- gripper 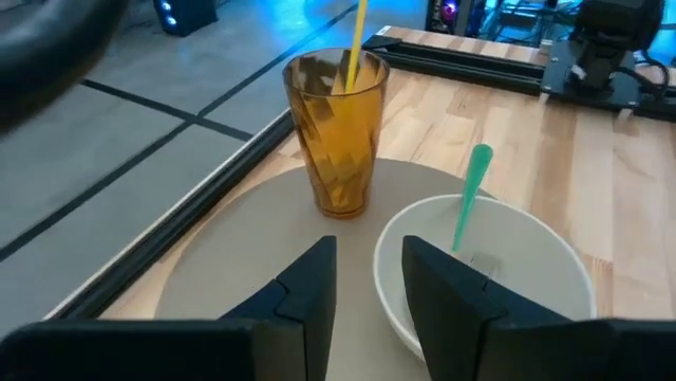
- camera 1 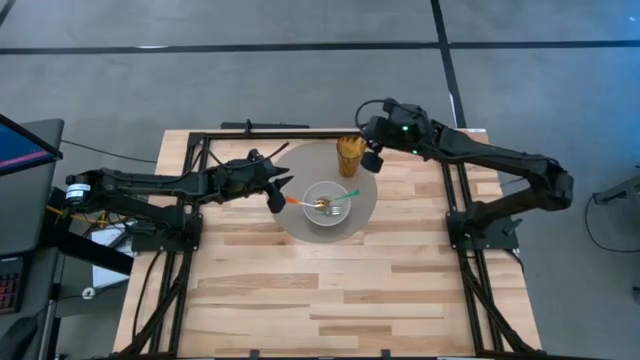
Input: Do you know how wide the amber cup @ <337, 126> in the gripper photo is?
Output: 7.5 centimeters
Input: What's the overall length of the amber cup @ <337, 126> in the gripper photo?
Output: 16.0 centimeters
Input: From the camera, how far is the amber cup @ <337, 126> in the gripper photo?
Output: 28.3 centimeters
